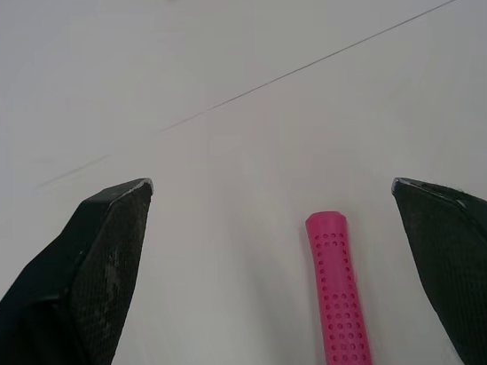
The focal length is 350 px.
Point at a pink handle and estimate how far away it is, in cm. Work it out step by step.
Location: (345, 341)
Opposite edges: (317, 294), (356, 288)
Size in pixels = √((356 − 317)² + (294 − 288)²) = 39 px
True size ≈ 2.1 cm
Depth = focal length × true size / size in pixels = 350 × 2.1 / 39 = 18.8 cm
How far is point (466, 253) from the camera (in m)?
0.068
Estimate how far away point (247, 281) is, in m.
0.214
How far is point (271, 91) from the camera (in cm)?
28.9
